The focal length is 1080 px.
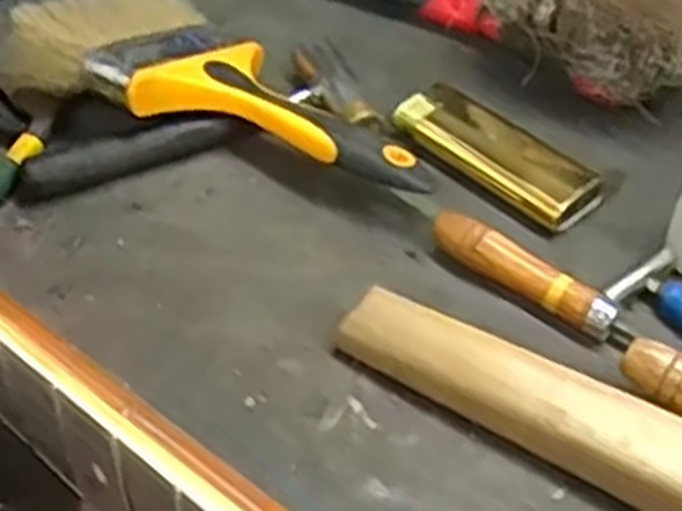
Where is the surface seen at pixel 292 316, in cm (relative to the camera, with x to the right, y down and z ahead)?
(-2.2, 2.7, 47.2)

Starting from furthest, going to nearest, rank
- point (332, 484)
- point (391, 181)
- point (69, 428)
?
point (391, 181)
point (332, 484)
point (69, 428)

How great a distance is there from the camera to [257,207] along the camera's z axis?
1.718ft

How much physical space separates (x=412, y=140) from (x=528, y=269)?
4.27 inches

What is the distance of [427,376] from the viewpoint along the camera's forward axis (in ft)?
1.40

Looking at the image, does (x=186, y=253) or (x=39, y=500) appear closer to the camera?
(x=39, y=500)

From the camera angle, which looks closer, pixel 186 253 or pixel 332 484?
pixel 332 484

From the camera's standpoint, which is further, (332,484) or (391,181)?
(391,181)

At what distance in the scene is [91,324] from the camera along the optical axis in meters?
0.47

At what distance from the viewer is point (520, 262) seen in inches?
18.30

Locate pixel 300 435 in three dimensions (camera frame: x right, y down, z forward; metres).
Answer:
(-0.016, 0.072, 0.432)

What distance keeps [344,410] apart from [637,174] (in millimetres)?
192

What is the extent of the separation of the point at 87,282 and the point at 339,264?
0.12 m

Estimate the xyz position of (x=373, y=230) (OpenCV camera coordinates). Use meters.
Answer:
(0.015, -0.012, 0.507)

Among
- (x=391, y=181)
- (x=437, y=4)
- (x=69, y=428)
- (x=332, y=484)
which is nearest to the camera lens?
(x=69, y=428)

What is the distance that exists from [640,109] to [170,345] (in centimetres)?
25.9

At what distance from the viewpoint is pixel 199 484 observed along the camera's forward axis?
9.78 inches

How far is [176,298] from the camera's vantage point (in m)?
0.48

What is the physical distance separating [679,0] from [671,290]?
0.14m

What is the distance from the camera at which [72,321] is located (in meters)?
0.47

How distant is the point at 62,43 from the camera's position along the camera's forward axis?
0.52m

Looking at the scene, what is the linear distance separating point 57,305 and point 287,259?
0.349 ft

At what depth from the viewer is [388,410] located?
436 mm
